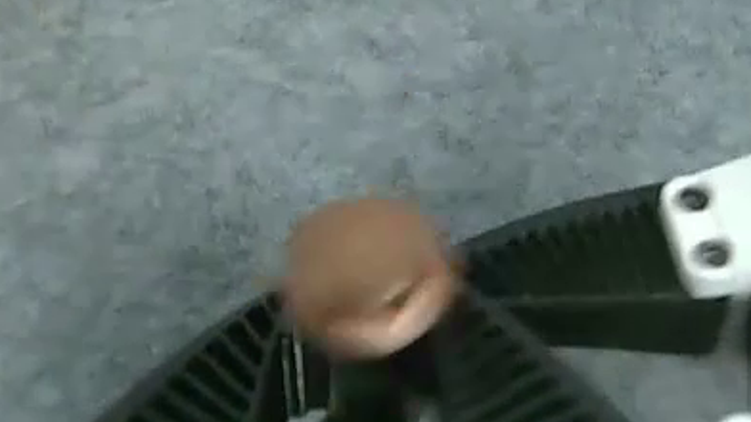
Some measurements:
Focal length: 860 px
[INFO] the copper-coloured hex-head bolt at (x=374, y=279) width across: 2.4 cm
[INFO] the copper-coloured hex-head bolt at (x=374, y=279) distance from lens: 11.6 cm
